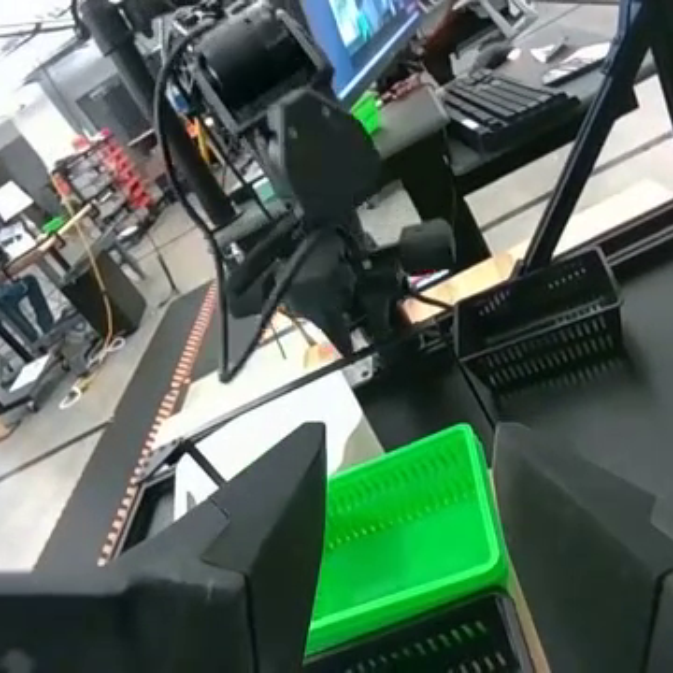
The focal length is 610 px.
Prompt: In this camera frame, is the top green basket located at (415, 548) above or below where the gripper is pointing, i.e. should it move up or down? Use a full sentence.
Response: To face the top green basket located at (415, 548) head-on, the arm should shift in its camera frame down.

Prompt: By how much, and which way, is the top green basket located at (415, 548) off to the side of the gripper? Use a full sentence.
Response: In the left-right direction, the top green basket located at (415, 548) is displaced from the claw by 0.027 m to the right.

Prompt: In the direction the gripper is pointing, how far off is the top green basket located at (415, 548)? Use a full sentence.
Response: Only counting the approach direction, the top green basket located at (415, 548) is forward of the fingertip plane by 0.229 m.

